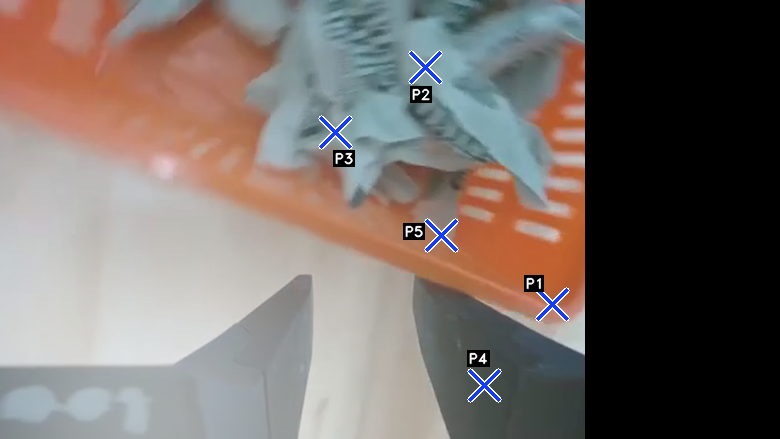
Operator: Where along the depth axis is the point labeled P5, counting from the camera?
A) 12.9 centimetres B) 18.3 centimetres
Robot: A
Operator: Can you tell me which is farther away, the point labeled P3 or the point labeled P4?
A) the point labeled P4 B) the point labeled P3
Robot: B
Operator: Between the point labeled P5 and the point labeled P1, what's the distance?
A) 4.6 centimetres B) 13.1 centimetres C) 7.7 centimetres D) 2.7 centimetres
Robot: A
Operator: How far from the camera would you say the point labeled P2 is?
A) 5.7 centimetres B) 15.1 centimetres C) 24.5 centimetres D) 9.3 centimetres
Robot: D
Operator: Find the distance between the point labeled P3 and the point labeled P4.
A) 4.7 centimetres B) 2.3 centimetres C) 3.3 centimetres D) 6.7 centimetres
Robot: D
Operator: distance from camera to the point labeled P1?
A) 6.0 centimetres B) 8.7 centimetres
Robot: B
